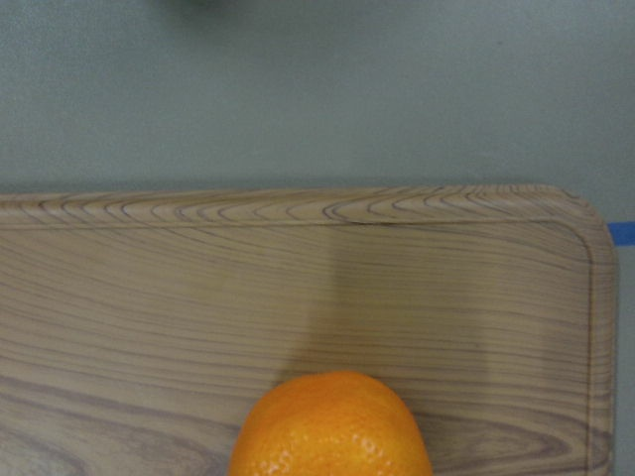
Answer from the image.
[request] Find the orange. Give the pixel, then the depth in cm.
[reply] column 333, row 425, 14.5 cm
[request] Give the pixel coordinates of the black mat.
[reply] I don't see any black mat in this image.
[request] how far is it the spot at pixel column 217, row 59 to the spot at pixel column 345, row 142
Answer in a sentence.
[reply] I'd say 6.5 cm.
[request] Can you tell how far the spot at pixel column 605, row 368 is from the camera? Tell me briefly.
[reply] Roughly 18.5 cm.
